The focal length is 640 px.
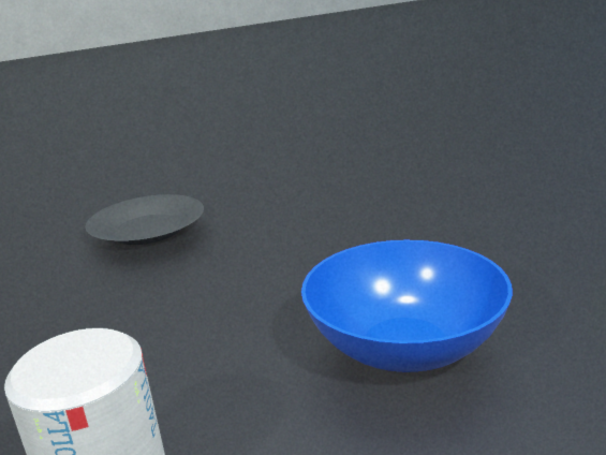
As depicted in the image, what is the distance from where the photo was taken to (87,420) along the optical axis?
1.090ft

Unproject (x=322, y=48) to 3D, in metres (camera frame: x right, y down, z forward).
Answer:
(0.062, -0.569, 2.048)

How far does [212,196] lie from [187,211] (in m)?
0.080

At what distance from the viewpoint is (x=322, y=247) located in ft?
2.358

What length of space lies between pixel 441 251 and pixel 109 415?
13.23 inches

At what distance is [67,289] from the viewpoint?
67.7cm

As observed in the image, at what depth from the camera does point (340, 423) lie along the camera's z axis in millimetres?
453

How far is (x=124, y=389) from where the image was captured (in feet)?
1.127

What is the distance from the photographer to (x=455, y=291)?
56.1 cm

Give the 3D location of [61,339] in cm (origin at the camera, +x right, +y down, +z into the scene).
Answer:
(-14.3, 6.7, 37.9)

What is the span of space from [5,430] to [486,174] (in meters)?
0.670

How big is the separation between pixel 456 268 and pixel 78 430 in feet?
1.149

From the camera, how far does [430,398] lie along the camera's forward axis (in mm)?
469

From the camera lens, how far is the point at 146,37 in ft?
8.653

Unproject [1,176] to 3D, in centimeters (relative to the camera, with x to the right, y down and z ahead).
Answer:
(-50.0, -8.5, 106.7)

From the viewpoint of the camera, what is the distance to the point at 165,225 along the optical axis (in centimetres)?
80.3

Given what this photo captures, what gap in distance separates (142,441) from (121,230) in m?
0.476
